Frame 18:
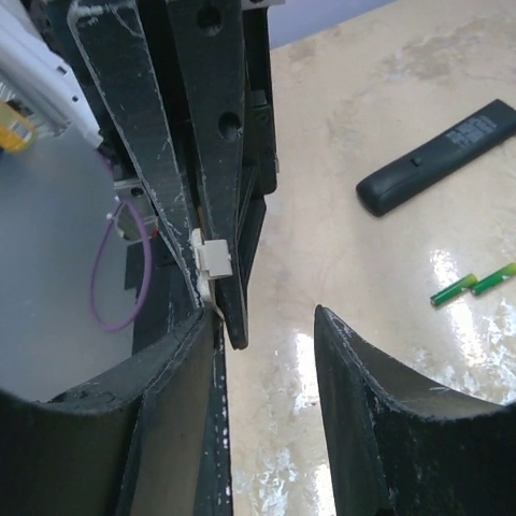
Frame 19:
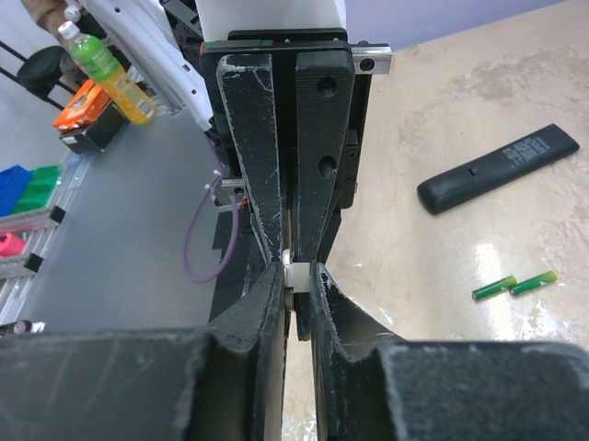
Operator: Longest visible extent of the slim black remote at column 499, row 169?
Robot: approximately 18.6 centimetres
